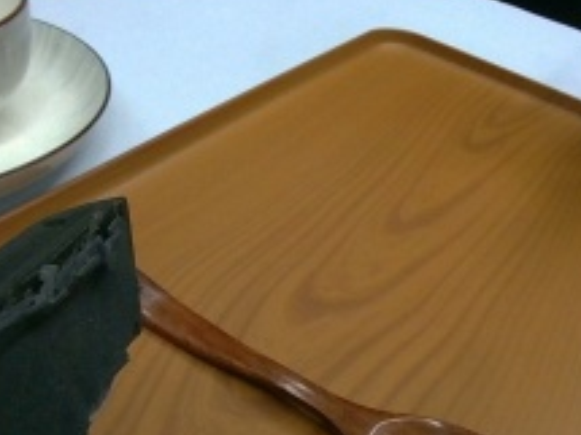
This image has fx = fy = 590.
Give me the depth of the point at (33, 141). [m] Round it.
0.30 metres.
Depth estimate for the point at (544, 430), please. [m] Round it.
0.21 metres.
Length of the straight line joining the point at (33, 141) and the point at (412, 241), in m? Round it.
0.19 metres.
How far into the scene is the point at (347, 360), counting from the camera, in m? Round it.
0.22 metres.
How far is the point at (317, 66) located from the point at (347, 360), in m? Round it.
0.23 metres.
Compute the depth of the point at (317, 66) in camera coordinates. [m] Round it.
0.39 metres.
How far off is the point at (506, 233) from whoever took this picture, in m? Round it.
0.29 metres.
